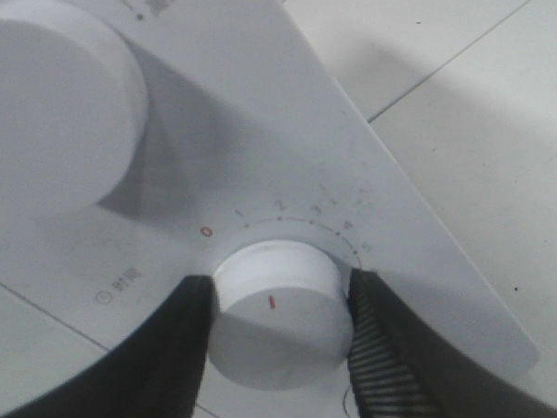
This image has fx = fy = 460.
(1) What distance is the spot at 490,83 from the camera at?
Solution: About 319 millimetres.
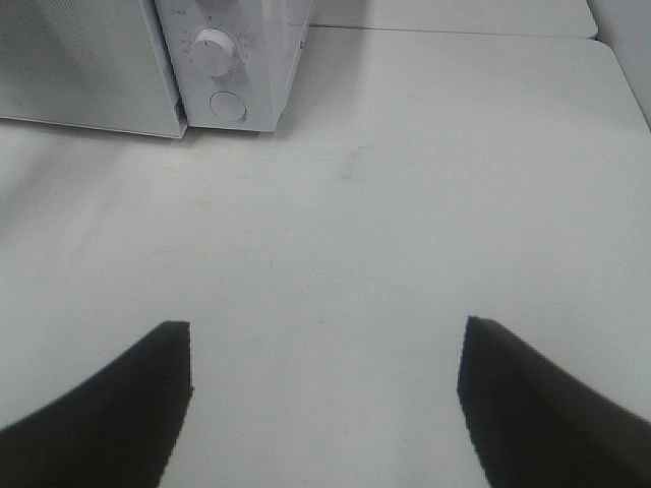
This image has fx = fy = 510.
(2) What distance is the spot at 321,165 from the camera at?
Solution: About 518 millimetres.
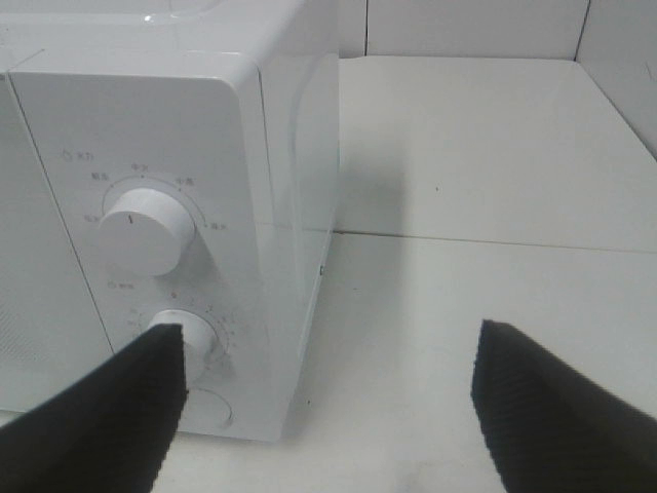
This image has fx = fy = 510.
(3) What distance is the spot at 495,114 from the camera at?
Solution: About 794 millimetres.
